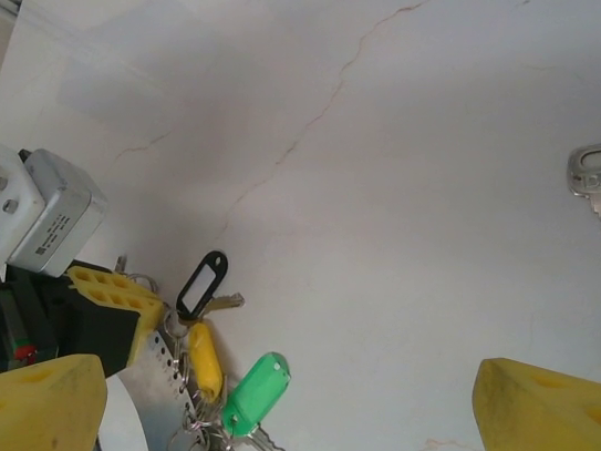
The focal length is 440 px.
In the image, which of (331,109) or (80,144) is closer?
(331,109)

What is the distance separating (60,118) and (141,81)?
0.147 metres

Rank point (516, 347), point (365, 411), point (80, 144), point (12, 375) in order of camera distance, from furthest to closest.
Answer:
point (80, 144)
point (365, 411)
point (516, 347)
point (12, 375)

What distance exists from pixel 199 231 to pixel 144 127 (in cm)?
12.8

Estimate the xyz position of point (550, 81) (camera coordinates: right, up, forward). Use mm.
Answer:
(104, 60, 182)

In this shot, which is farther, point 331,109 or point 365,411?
point 331,109

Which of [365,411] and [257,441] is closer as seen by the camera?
[365,411]

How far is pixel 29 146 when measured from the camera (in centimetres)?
49.6

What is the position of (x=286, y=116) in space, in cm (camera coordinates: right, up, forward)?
(-0.9, 6.6, 26.5)

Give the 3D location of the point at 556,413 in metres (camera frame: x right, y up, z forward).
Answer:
(0.040, -0.029, 0.069)

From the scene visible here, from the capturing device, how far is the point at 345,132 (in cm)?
23.7

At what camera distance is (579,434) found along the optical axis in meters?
0.064

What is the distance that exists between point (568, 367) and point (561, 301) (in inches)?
0.90

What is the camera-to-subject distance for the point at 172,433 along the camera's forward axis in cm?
24.7

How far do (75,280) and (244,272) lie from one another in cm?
9.0

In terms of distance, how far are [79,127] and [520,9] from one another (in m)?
0.397

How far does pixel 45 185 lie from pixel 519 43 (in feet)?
0.690

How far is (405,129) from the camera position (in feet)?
0.709

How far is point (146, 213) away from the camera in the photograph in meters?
0.325

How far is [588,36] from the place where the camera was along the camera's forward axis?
17.8 cm

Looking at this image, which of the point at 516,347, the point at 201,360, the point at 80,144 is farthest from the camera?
the point at 80,144

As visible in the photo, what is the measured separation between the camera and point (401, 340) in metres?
0.192

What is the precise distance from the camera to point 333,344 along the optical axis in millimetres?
210
